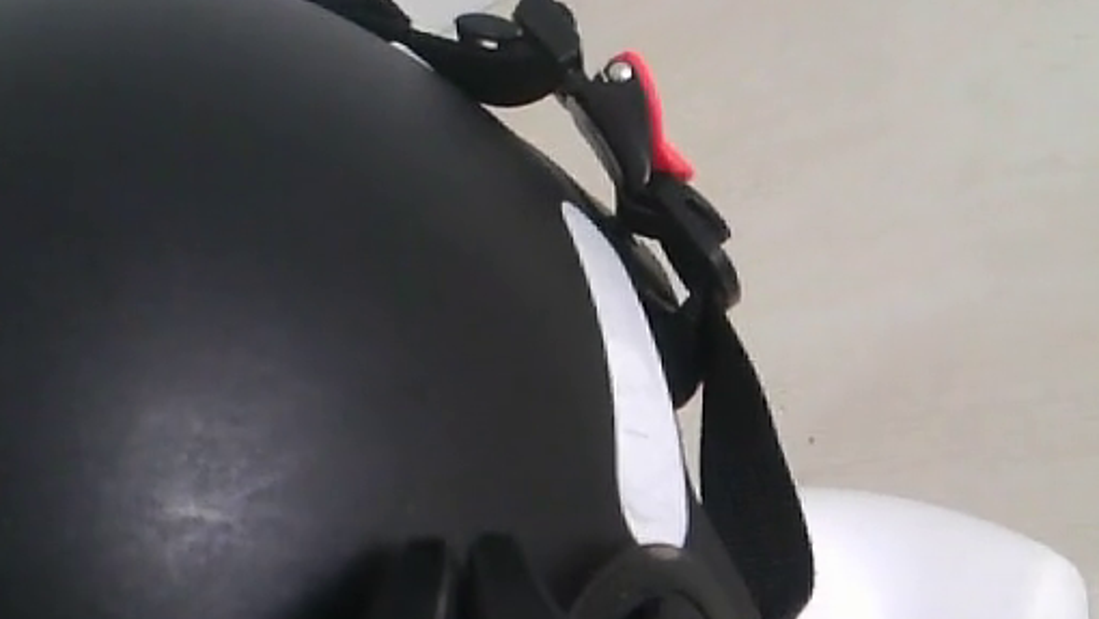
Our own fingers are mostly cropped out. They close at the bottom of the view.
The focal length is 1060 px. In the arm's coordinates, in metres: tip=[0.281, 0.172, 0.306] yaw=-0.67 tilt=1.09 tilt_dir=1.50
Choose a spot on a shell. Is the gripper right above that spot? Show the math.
Shell: at (162, 333)
Going straight down, the gripper lands at: (455, 613)
Gap right in the image ≈ -0.002 m
Gap up in the image ≈ 0.022 m
Image right, in the arm's axes = (cos(yaw), sin(yaw)) = (cos(-0.67), sin(-0.67)) = (0.784, -0.621)
Image up, in the arm's axes = (-sin(yaw), cos(yaw)) = (0.621, 0.784)
Move = gap right × image right + gap up × image up = -0.002 × (0.784, -0.621) + 0.022 × (0.621, 0.784) = (0.012, 0.018) m
New position = tip + move = (0.281, 0.172) + (0.012, 0.018) = (0.293, 0.190) m
Length of the move = √(0.012² + 0.018²) = 0.022 m
Lined up (within 0.02 m)? 0.022 ≥ 0.02, so no
